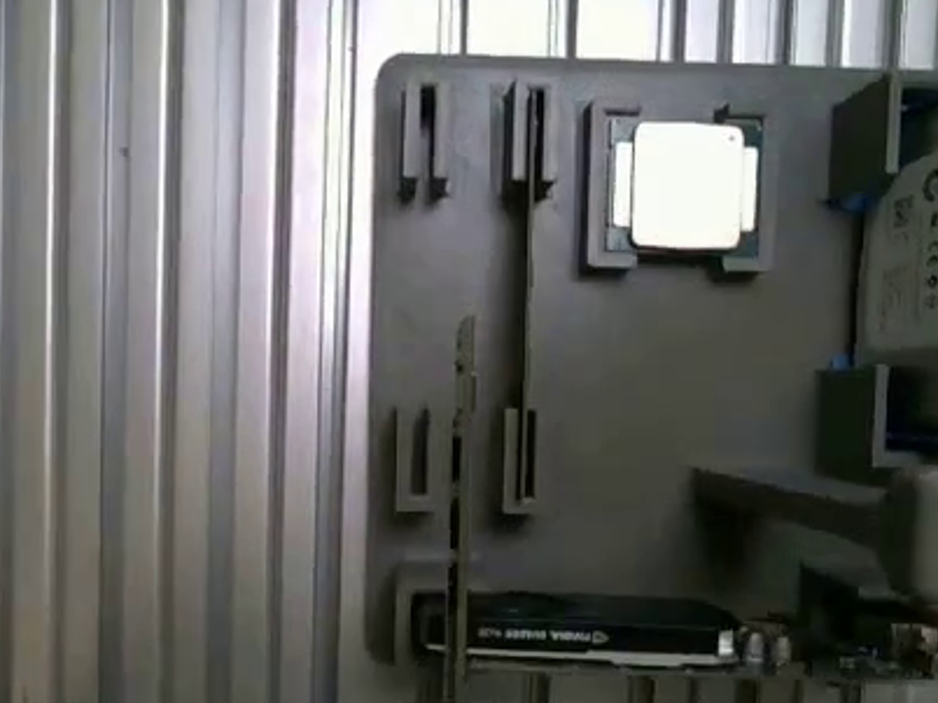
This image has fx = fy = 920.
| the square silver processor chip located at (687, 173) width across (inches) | 2.0 |
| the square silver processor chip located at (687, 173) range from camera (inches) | 12.2 |
